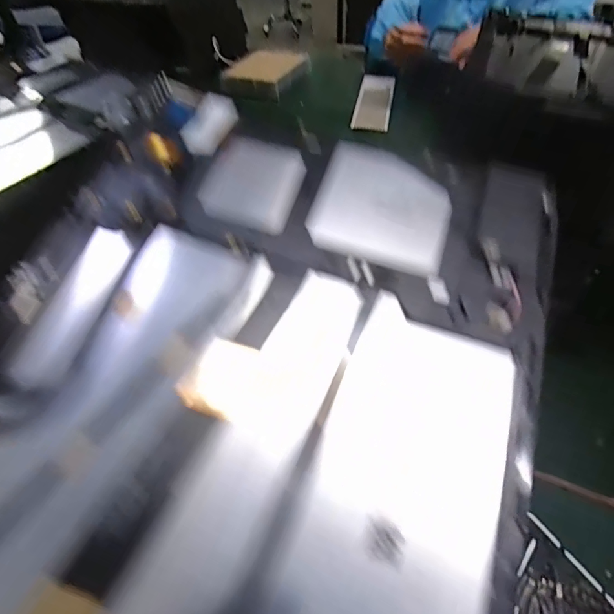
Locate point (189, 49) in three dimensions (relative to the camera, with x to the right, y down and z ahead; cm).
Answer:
(-32.5, -71.3, 118.3)

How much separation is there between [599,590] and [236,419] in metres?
0.39

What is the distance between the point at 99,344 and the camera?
12.0 centimetres

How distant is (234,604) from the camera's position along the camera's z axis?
0.09m

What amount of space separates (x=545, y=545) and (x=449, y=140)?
1.199ft

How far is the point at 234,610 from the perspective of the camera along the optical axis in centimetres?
9.4

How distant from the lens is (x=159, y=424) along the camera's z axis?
11.0cm

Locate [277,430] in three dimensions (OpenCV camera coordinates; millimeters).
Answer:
(-8, 32, 110)

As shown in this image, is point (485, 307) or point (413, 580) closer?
point (413, 580)

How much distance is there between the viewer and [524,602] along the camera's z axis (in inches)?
12.97

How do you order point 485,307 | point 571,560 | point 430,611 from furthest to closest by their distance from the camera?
point 571,560, point 485,307, point 430,611

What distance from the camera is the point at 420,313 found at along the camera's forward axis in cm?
12.5

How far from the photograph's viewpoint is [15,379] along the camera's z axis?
0.11 meters

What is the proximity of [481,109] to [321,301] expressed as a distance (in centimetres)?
32.6

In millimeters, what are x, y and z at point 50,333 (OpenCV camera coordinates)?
(-72, 7, 120)

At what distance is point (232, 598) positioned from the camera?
9.5cm

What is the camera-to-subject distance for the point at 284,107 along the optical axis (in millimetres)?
1144

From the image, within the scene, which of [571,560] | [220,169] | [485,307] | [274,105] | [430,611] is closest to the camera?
[430,611]

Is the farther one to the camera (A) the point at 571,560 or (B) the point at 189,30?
(B) the point at 189,30

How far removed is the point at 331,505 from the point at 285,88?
120.4cm

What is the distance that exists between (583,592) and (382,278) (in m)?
0.36

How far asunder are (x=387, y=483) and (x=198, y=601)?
0.05 metres

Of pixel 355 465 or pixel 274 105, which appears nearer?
pixel 355 465
